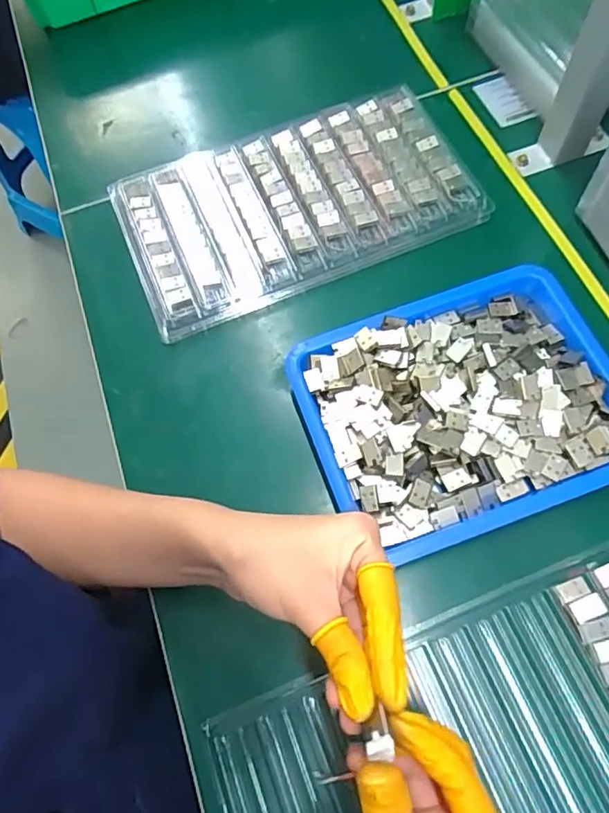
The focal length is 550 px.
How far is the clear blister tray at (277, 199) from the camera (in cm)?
47.7
